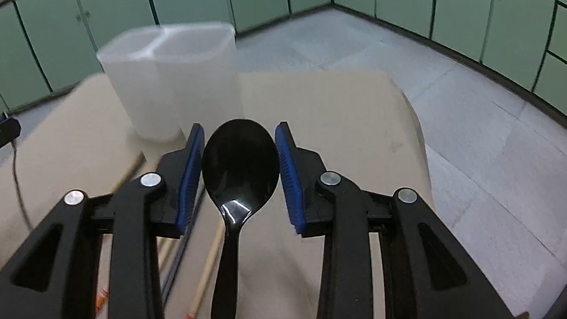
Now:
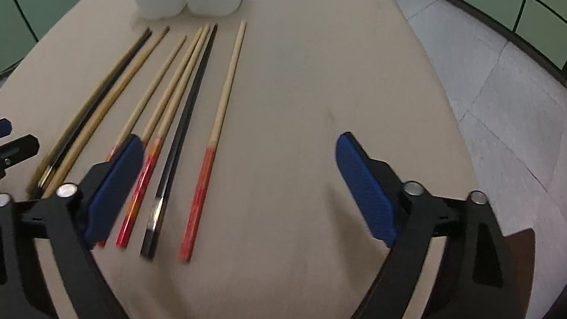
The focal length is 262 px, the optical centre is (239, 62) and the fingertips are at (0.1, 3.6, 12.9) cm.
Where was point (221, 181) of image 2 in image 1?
out of view
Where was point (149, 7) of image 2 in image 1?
[143, 127]
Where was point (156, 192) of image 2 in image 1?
out of view
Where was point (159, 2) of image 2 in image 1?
[153, 125]
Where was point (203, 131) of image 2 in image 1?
[186, 298]
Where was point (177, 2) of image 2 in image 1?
[172, 127]
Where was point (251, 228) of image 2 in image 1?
out of view
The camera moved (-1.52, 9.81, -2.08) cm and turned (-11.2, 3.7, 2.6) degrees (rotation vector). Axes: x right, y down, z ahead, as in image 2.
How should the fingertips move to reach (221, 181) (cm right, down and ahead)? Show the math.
In image 1: out of view, so can't triangulate
Depth ≈ 15.5 cm
Right of the camera ≈ -1.1 cm
Down from the camera ≈ 7.5 cm
From the fingertips = (right, down, depth) − fingertips = (-1.1, 7.5, 15.5) − (0.1, 3.6, 12.9) = (-1.2, 3.9, 2.6) cm
Would closing now pinch that exact spot? no
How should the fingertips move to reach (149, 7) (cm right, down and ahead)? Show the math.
In image 1: (143, 127)
Lens distortion: too large to triangulate
Depth ≈ 32.2 cm
Right of the camera ≈ -11.7 cm
Down from the camera ≈ -7.2 cm
From the fingertips = (right, down, depth) − fingertips = (-11.7, -7.2, 32.2) − (0.1, 3.6, 12.9) = (-11.8, -10.8, 19.3) cm
Would closing now pinch that exact spot? no
